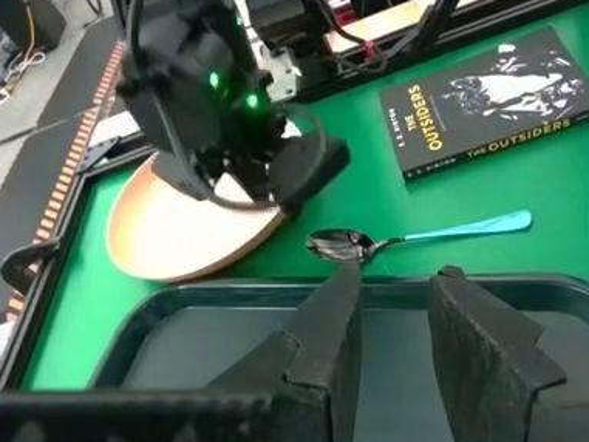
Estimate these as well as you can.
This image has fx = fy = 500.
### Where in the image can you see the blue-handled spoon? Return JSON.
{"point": [452, 232]}

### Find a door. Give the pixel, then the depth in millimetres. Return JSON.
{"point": null, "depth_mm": null}

